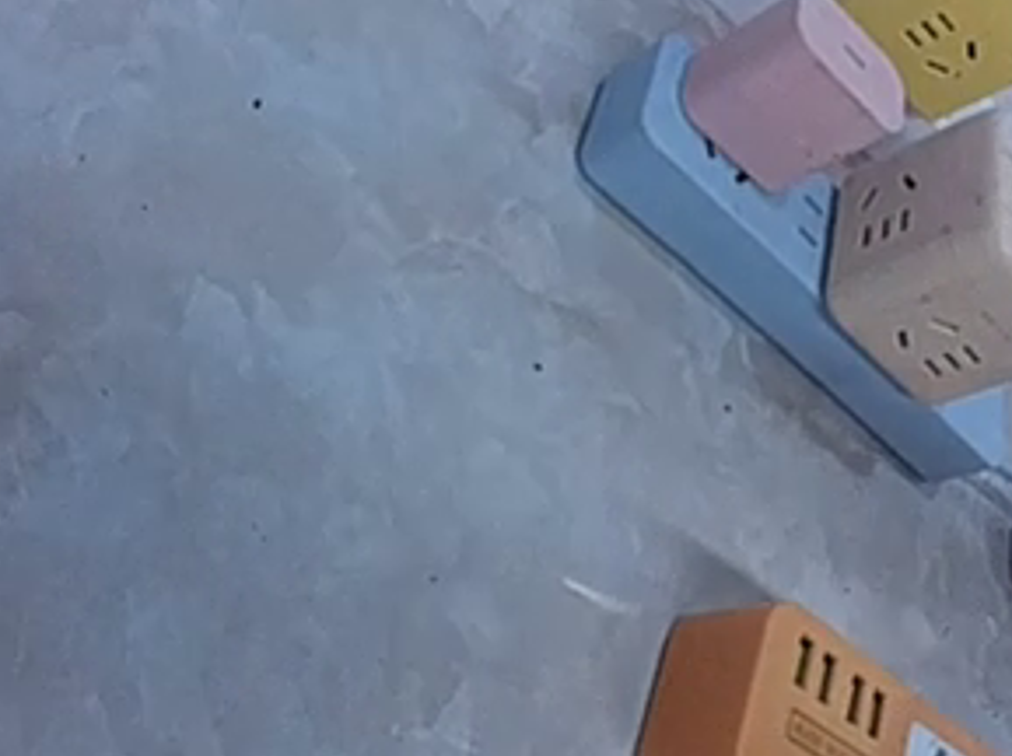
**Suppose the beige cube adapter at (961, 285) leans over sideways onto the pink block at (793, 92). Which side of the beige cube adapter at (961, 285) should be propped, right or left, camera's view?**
Left

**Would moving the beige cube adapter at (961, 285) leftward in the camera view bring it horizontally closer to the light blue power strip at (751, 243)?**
Yes

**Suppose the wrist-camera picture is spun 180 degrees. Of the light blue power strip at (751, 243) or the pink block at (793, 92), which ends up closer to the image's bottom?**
The pink block

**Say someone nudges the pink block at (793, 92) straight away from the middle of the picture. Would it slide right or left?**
Right

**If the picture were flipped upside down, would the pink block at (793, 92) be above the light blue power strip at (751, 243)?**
No

